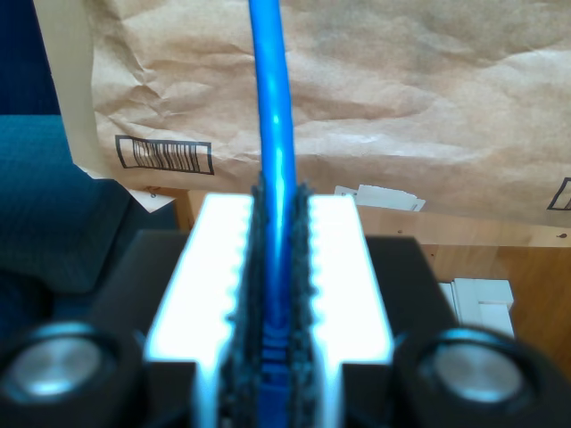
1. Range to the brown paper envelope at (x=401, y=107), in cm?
41.1 centimeters or so.
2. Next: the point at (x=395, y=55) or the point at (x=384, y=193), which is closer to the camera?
The nearer one is the point at (x=395, y=55).
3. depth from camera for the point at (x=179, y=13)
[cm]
Somewhere near 37.4 centimeters.
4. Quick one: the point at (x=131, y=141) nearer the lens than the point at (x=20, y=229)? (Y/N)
Y
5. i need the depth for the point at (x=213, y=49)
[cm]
Somewhere near 38.9 centimeters.
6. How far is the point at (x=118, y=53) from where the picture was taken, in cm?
Around 39.6 centimeters.
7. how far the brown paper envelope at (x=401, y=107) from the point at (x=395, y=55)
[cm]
Roughly 3.9 centimeters in a straight line.
